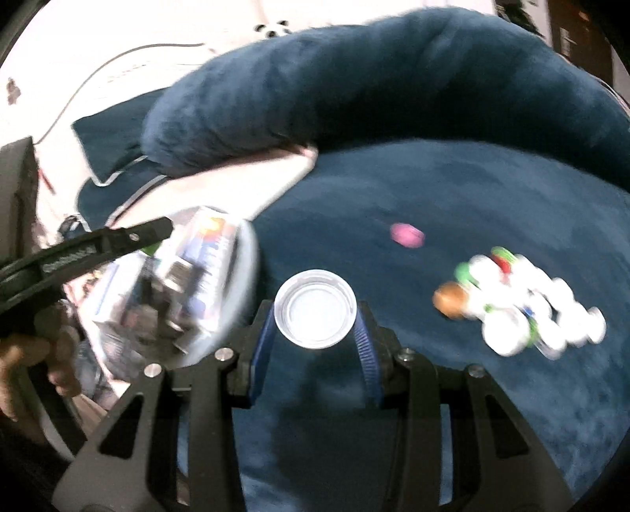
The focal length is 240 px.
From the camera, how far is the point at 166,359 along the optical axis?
170 millimetres

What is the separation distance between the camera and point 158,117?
1.858 ft

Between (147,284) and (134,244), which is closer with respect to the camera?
(134,244)

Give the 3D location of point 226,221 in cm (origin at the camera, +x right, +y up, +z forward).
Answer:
(-9.4, 3.3, 25.6)

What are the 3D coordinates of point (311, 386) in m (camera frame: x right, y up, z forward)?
(0.000, -0.126, 0.198)

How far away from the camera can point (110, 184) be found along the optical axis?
1.834ft

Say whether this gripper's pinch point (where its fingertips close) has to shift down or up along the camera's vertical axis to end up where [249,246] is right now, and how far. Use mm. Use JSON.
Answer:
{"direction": "up", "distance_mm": 41}

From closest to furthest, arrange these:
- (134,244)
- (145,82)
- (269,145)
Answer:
(134,244), (269,145), (145,82)

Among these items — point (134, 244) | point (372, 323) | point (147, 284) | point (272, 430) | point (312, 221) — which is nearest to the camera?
point (372, 323)

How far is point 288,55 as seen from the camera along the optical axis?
368 millimetres

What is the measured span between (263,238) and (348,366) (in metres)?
0.214

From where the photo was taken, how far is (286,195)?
0.422 meters

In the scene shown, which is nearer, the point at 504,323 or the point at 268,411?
the point at 504,323

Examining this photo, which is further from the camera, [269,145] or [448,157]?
[269,145]

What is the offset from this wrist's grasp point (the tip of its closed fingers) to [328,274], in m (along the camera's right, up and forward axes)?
(0.008, 0.025, -0.007)

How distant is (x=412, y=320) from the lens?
212mm

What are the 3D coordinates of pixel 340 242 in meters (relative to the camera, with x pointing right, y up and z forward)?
(0.037, 0.011, 0.307)

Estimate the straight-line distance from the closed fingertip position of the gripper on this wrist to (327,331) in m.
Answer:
0.019

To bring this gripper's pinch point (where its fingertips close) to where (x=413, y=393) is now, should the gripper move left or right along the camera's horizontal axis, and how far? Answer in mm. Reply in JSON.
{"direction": "right", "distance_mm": 29}

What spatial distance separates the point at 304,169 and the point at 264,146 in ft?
0.487

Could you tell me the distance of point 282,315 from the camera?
0.116m

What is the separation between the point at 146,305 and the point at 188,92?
2.153ft

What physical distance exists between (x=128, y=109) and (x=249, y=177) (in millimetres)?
674

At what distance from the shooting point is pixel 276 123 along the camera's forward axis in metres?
0.452

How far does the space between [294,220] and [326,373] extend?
226 millimetres

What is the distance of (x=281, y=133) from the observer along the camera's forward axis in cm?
47.7

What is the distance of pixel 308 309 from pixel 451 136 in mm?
508
